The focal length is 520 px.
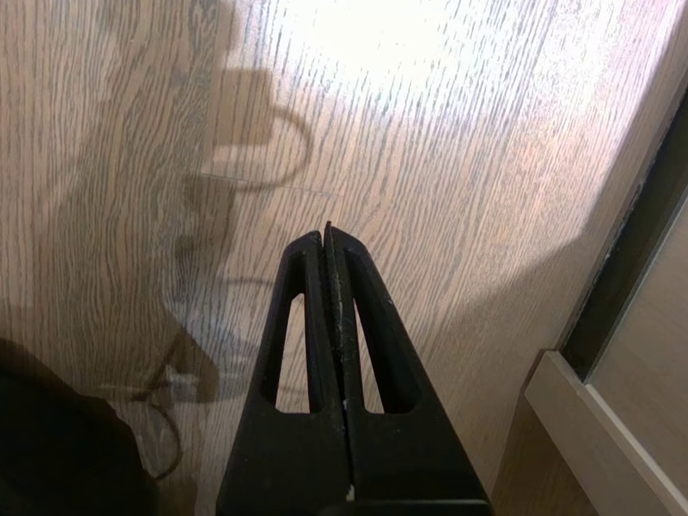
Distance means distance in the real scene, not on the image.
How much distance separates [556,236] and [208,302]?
0.337m

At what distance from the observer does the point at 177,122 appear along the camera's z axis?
423 mm

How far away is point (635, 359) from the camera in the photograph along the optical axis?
456mm

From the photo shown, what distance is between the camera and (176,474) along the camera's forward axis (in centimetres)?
57.7

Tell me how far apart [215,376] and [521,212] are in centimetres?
33.9

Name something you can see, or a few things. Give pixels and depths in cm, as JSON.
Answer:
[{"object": "baseboard", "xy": [612, 453], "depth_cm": 43.5}]

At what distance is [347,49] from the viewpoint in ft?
1.385

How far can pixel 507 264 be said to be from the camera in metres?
0.527

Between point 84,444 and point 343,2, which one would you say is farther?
point 84,444

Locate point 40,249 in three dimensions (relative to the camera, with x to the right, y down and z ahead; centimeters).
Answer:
(-27.9, -0.8, 45.1)

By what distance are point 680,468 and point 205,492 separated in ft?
1.520

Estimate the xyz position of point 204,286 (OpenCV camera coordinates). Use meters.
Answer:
(-0.134, 0.027, 0.487)

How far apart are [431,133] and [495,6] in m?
0.105

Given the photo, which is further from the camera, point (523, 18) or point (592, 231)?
point (592, 231)

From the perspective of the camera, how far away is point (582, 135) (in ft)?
1.580

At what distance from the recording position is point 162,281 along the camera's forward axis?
0.480 m

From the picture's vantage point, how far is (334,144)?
45.1cm
